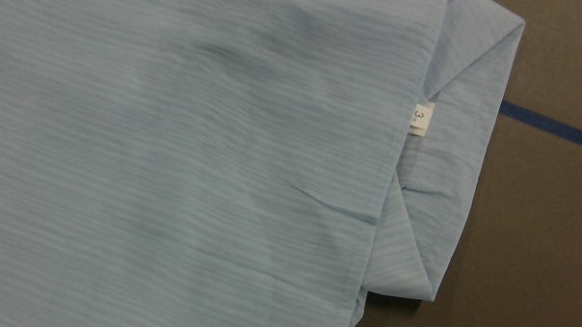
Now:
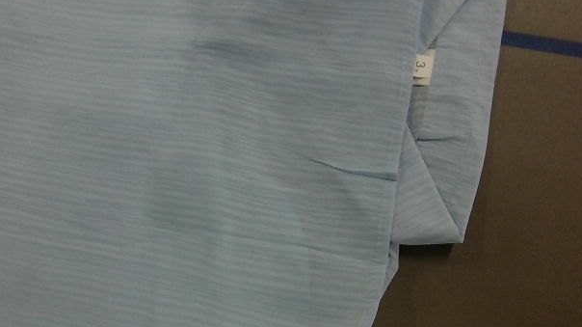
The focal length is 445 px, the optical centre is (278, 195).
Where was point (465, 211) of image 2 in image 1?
[440, 270]
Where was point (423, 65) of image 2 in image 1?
[421, 115]
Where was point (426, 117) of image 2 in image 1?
[416, 167]
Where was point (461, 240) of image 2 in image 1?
[432, 298]
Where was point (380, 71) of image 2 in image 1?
[378, 112]
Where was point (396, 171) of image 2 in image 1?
[378, 215]
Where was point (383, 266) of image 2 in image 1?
[349, 312]
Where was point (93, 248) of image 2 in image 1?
[36, 235]
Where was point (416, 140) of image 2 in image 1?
[402, 188]
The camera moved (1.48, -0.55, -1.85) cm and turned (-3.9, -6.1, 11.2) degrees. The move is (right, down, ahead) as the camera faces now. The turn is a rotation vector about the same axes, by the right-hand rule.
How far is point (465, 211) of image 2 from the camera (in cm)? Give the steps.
Same point in image 1: (440, 270)
Lens distortion: small
With the camera's turn undone = (440, 270) rotated by (3.9, 6.1, -11.2) degrees = (504, 203)
Disparity in x = 504 - 465 = 39 px
Pixels from centre = 504 - 278 = 226 px
Depth = (focal length * move right - pixels from centre * move ahead) / disparity = (445 * 1.48 - 226 * (-1.85)) / 39 = (658.6 - (-418.1)) / 39 = 1076.7 / 39 = 27.6 cm
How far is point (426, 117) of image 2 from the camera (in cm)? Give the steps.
Same point in image 1: (416, 167)
Lens distortion: small
With the camera's turn undone = (416, 167) rotated by (3.9, 6.1, -11.2) degrees = (459, 102)
Disparity in x = 459 - 426 = 33 px
Pixels from centre = 459 - 278 = 181 px
Depth = (focal length * move right - pixels from centre * move ahead) / disparity = (445 * 1.48 - 181 * (-1.85)) / 33 = (658.6 - (-334.85)) / 33 = 993.45 / 33 = 30.1 cm
